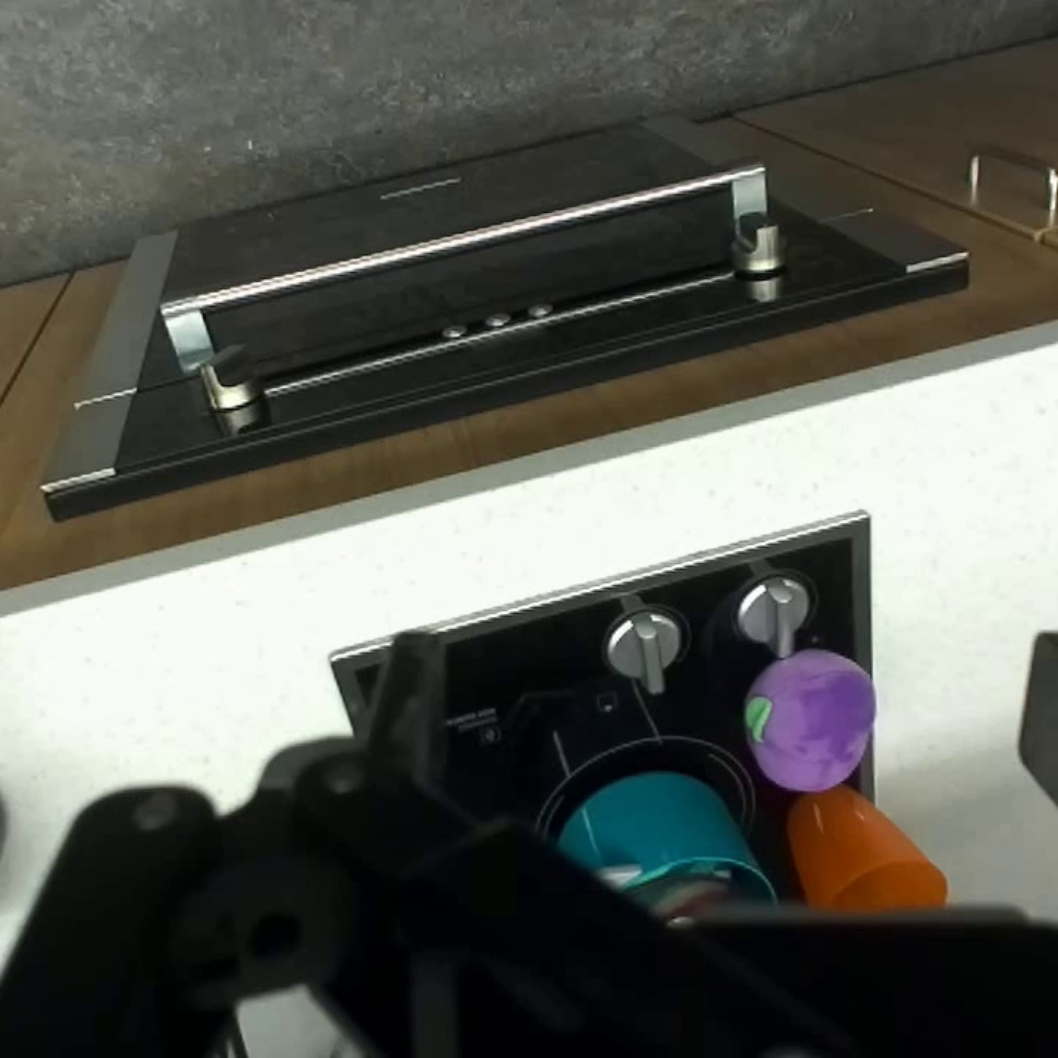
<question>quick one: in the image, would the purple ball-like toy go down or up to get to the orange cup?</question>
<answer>down</answer>
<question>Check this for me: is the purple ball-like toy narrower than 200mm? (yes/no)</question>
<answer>Yes.</answer>
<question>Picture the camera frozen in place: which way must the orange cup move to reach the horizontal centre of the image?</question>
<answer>left</answer>
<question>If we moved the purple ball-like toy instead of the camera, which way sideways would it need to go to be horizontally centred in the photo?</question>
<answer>left</answer>
